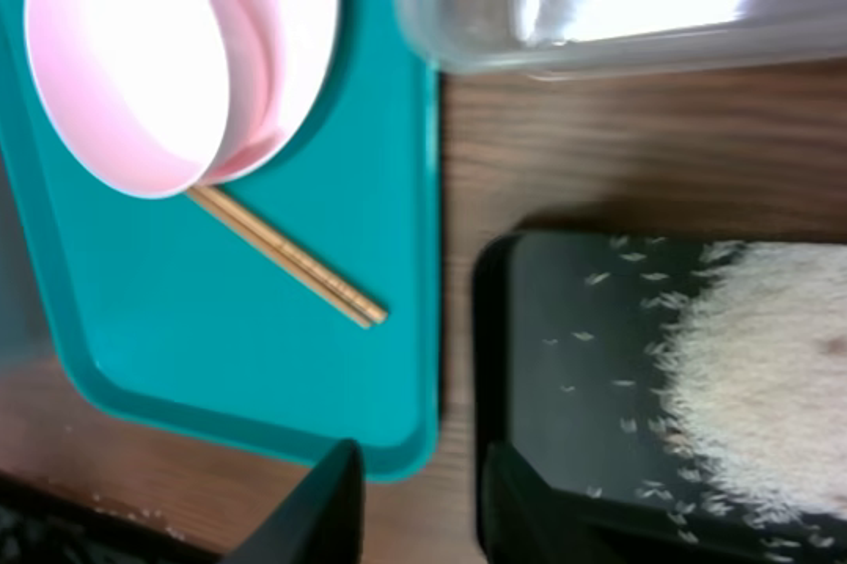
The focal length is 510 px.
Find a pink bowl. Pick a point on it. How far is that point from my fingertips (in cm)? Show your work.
Where the fingertips would meet: at (420, 468), depth ~ 9.5 cm
Pink bowl: at (148, 65), depth ~ 28.1 cm
Ahead = object depth - fingertip depth = 28.1 - 9.5 = 18.6 cm
Right of the fingertips ~ -15.1 cm
Down from the fingertips ~ -15.5 cm
Distance = sqrt(ahead**2 + right**2 + down**2) = sqrt(18.6**2 + (-15.1)**2 + (-15.5)**2) = 28.5 cm
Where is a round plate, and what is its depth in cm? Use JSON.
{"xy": [294, 24], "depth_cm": 24.3}
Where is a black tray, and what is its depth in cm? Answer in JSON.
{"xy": [553, 407], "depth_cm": 26.7}
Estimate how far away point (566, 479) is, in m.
0.28
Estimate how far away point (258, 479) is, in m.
0.37
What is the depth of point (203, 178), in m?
0.27
